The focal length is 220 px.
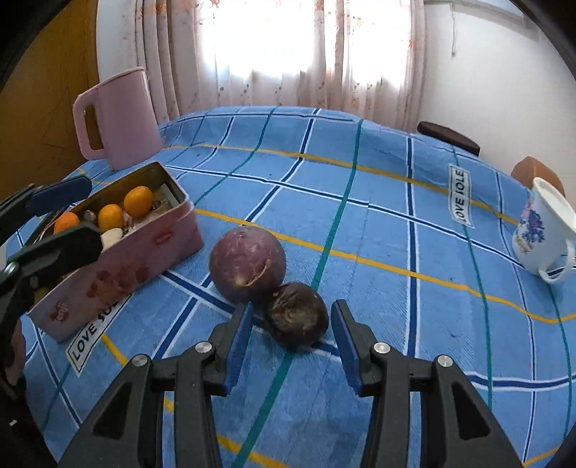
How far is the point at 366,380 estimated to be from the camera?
64 mm

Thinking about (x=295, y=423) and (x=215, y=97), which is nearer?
(x=295, y=423)

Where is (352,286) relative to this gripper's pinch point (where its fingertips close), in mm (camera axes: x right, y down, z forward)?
(44, -9, 24)

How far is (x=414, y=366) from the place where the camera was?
0.07 m

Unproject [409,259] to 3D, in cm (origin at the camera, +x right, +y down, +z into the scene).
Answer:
(10.1, 1.0, 16.8)

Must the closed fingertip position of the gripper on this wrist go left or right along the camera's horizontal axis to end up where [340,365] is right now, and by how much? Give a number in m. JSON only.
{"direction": "right", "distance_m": 0.028}

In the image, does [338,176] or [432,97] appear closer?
[338,176]

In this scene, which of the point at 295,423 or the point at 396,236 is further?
the point at 396,236

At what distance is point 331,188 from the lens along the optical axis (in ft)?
0.80

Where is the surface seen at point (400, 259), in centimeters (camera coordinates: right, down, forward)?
(9.2, 1.0, 16.9)

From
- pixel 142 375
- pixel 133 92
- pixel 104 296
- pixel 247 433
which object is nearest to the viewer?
pixel 142 375

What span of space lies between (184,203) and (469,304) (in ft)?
0.79

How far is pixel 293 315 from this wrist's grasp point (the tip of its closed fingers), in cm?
1.2

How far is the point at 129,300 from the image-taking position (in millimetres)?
144

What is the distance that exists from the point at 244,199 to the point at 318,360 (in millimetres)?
177

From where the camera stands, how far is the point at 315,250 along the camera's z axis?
0.18 m

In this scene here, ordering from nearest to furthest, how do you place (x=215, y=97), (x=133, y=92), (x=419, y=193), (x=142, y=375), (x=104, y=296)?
1. (x=142, y=375)
2. (x=104, y=296)
3. (x=419, y=193)
4. (x=133, y=92)
5. (x=215, y=97)

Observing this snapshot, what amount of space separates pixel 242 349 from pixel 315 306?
0.165 feet

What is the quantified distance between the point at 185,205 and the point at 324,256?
116 millimetres

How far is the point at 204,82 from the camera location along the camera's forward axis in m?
0.76

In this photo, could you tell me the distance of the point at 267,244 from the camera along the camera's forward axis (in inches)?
4.98

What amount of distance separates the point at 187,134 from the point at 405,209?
1.411 ft

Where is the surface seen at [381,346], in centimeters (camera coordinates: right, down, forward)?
(3.5, 3.8, 7.5)

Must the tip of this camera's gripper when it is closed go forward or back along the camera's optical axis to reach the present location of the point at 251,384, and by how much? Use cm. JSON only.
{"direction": "back", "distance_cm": 2.1}

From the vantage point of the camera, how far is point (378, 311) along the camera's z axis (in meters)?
0.14

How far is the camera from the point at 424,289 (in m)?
0.15

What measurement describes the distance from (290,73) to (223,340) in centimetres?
134.8
